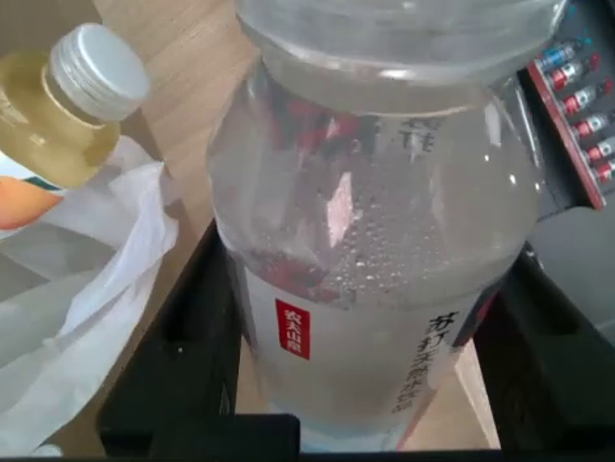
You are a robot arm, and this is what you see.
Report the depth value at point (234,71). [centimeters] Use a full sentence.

Point (234,71) appears at a camera distance of 32.9 cm.

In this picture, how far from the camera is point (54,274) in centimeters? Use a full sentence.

Seen from the camera, point (54,274) lies at a depth of 30.5 cm.

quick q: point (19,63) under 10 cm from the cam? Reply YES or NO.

NO

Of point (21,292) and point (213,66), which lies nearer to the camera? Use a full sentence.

Of point (213,66) and point (21,292), the one nearer the lens is point (21,292).

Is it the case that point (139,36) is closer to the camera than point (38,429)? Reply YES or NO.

NO

